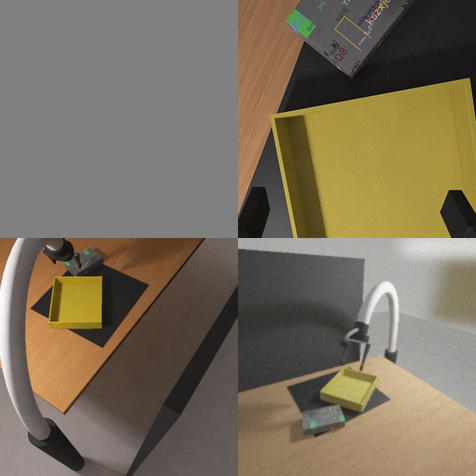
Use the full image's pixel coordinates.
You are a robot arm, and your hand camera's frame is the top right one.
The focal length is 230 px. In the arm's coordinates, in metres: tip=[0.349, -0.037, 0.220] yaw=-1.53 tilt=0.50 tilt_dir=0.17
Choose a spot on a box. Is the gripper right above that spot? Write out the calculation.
Box: at (350, 20)
Going straight down, the gripper lands at: (354, 152)
Error right in the image ~ -0.006 m
Error up in the image ~ 0.139 m
Image right, in the arm's axes = (cos(yaw), sin(yaw)) = (cos(-1.53), sin(-1.53)) = (0.041, -0.999)
Image up, in the arm's axes = (-sin(yaw), cos(yaw)) = (0.999, 0.041)
Move = error right * image right + error up * image up = -0.006 * (0.041, -0.999) + 0.139 * (0.999, 0.041) = (0.139, 0.012) m
Goal = tip + move = (0.349, -0.037) + (0.139, 0.012) = (0.488, -0.025) m
Length of the move = sqrt(0.139**2 + 0.012**2) = 0.140 m
Lined up (within 0.02 m)? 0.140 >= 0.02, so no
